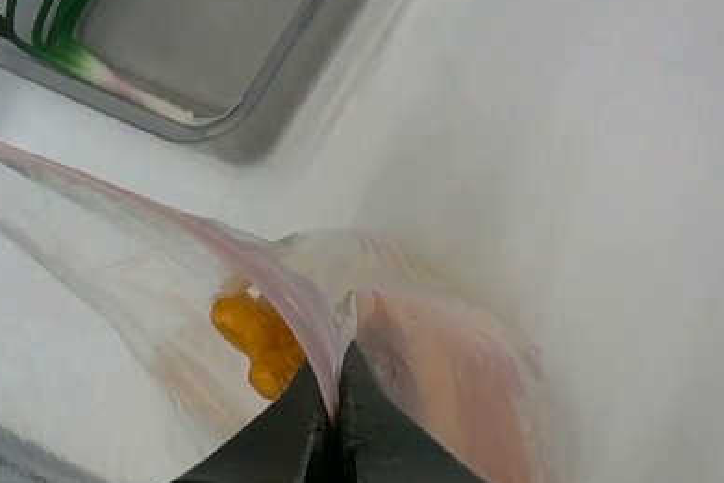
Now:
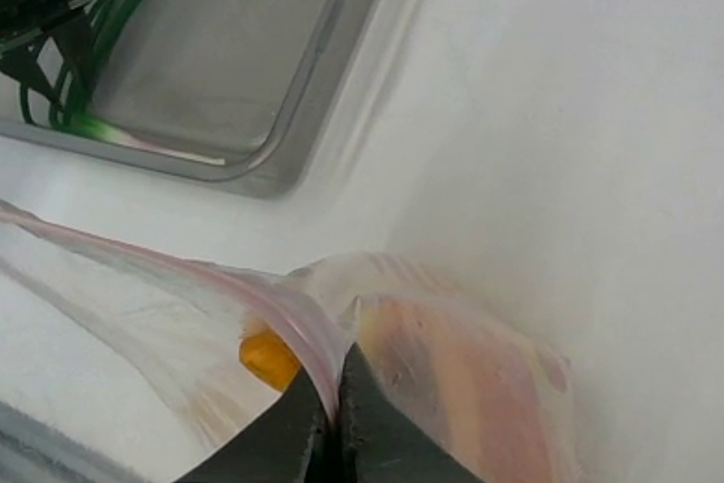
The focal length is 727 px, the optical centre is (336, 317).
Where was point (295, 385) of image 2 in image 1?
on the gripper
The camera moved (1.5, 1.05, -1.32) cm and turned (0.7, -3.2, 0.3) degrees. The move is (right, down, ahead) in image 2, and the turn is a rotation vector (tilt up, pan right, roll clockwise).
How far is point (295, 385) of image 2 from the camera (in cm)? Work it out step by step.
Match in image 1: it moves with the camera, so can't triangulate
Depth by eye ≈ 13.1 cm
